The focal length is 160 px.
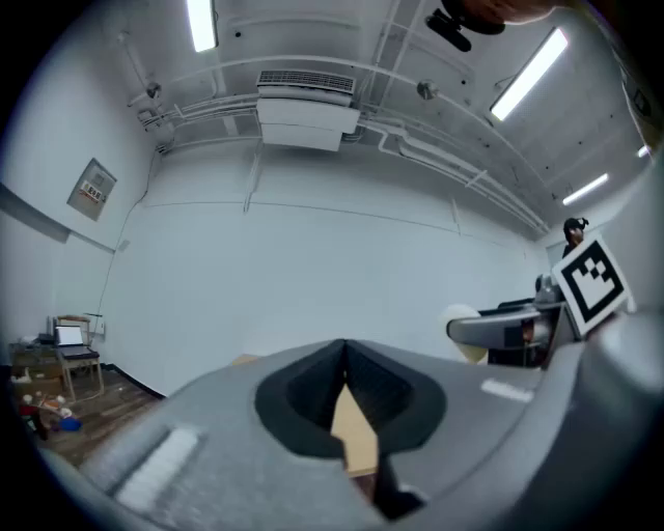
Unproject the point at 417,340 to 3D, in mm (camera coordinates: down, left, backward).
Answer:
(712, -760, -1281)

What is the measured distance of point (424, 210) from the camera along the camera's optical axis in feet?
5.594

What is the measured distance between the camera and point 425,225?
1.633 m

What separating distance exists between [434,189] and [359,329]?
2.072 meters

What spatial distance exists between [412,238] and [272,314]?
151.9cm

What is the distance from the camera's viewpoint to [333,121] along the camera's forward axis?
1.113 meters

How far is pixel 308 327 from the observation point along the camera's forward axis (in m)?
1.154

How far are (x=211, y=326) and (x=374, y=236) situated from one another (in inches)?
63.47

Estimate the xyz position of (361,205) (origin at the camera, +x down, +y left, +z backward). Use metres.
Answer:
(-0.598, -0.260, -1.524)

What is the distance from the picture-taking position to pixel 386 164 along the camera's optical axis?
5.864ft

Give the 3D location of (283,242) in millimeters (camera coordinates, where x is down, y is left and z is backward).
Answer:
(-191, 443, -1286)

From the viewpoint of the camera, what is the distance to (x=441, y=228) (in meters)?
1.677

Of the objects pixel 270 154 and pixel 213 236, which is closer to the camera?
pixel 213 236

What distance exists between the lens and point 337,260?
4.374 ft

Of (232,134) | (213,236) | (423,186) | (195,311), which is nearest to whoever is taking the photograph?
(195,311)

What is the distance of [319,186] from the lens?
151.5cm

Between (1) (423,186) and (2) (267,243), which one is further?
(1) (423,186)

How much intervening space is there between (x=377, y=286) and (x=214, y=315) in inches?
54.21

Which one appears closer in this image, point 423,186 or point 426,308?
point 426,308

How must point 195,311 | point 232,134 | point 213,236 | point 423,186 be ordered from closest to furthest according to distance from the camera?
point 195,311 < point 213,236 < point 232,134 < point 423,186

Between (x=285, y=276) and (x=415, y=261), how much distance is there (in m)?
1.239

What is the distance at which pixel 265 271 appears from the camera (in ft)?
3.933

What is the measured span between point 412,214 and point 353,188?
729mm
